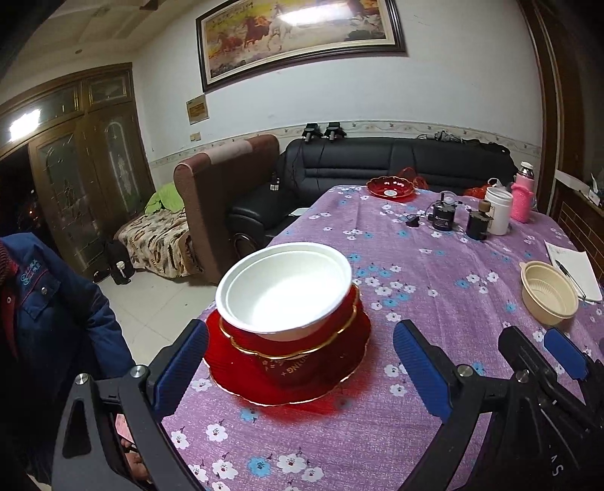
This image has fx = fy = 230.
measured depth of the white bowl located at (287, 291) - 30 centimeters
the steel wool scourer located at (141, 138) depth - Not in view
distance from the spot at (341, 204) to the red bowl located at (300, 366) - 52 centimeters
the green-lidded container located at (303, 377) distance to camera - Green-lidded container not visible
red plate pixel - (339, 378)
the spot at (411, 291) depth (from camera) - 35 centimeters
